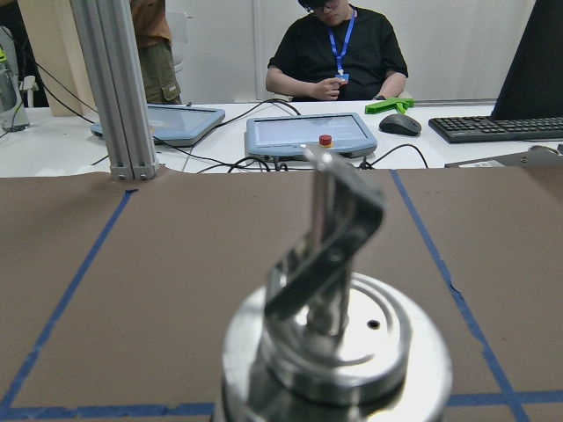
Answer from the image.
From where the camera stands, is the seated person seen at <338, 45> or the spot at <54, 378> closer? the spot at <54, 378>
Could you check which is nearer to the camera, the spot at <45, 42> or the aluminium post seen at <114, 89>? the aluminium post seen at <114, 89>
Looking at this photo, is the spot at <68, 395> or the spot at <384, 156> farther from where the picture was taken? the spot at <384, 156>
Along the viewing direction, how far away is the spot at <414, 274>? 0.438 m
